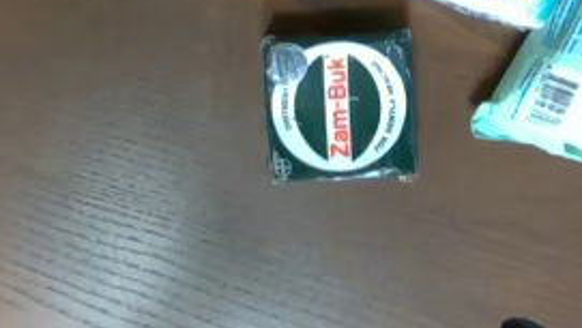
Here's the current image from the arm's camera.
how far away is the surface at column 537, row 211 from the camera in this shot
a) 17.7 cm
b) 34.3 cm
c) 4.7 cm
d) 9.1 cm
b)
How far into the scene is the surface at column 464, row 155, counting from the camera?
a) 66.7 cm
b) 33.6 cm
b)
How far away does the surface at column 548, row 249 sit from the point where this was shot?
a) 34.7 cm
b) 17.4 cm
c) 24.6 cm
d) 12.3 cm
a)
